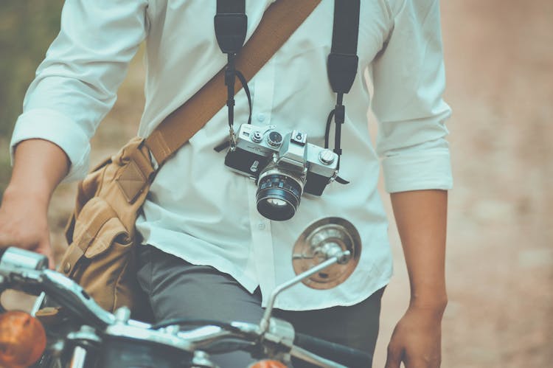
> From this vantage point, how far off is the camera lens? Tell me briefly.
Somewhere near 1.41 metres.
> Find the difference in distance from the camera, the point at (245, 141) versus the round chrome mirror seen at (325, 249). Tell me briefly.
About 0.22 metres.
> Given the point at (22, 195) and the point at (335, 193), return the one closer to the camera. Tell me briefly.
the point at (22, 195)
